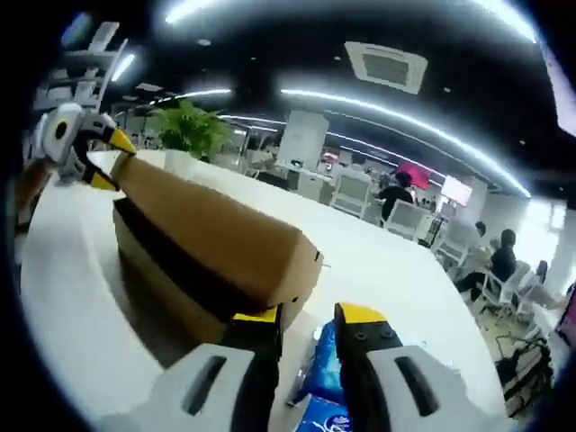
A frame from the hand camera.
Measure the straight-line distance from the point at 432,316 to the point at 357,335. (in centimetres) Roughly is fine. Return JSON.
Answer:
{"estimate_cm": 23}
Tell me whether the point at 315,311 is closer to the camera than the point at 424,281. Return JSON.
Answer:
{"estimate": true}
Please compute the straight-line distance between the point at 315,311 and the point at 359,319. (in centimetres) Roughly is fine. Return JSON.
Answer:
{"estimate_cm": 17}
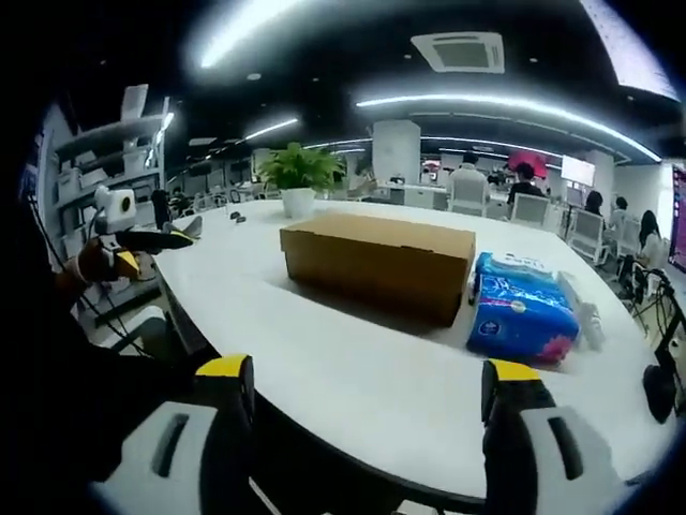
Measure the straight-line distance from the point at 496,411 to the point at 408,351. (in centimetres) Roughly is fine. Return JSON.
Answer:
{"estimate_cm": 17}
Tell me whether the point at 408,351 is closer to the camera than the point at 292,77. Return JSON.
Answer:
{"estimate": true}
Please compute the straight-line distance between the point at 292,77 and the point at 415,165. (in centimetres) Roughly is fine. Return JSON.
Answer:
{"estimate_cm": 313}
